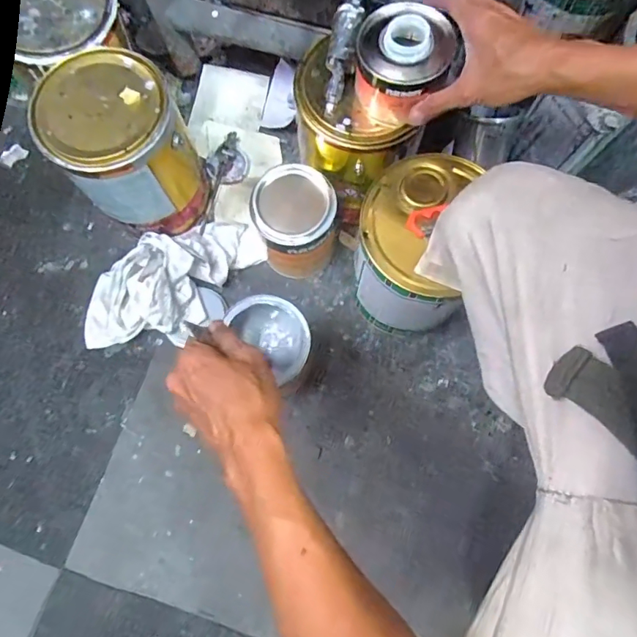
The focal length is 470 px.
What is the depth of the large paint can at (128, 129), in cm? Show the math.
Edge pixels: (53, 66), (202, 215)
Physical size: about 28.2 cm
Apparent size = sqrt((202 - 53)^2 + (215 - 66)^2) = 211 px
Depth = focal length * physical size / apparent size = 470 * 28.2 / 211 = 62.8 cm
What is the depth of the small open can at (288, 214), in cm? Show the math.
Edge pixels: (295, 163), (295, 279)
Physical size: about 15.8 cm
Apparent size = 279 - 163 = 116 px
Depth = focal length * physical size / apparent size = 470 * 15.8 / 116 = 64.0 cm
